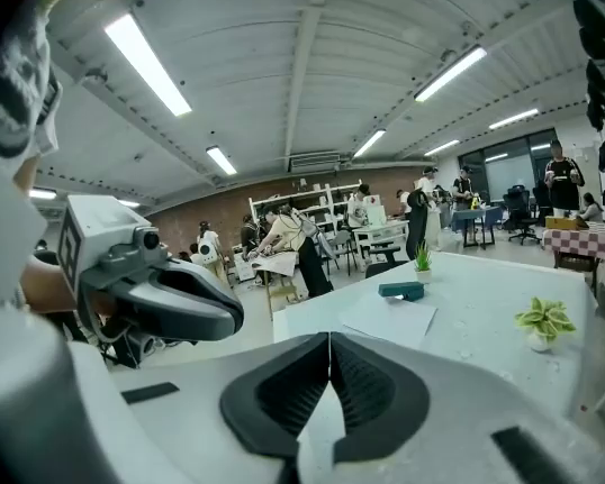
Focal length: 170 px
- What distance separates the point at column 289, row 190 from the camera (metres)?
- About 4.89 m.
- Tell me the distance from the viewpoint to the point at column 295, row 319. (in metres)
- About 0.47 m.
- How far is the point at column 174, row 191 from where the picture was taken (metres)?
- About 4.35 m.
- How far back from the lens is the point at column 321, row 185 (metres)?
- About 4.85 m.
- Tell me how far into the scene the point at column 468, row 142 sits, measured from the camera. (in metres)
- About 3.26 m.
- Checking: how far is the point at column 364, row 325 from my camera right now (metres)?
- About 0.35 m.
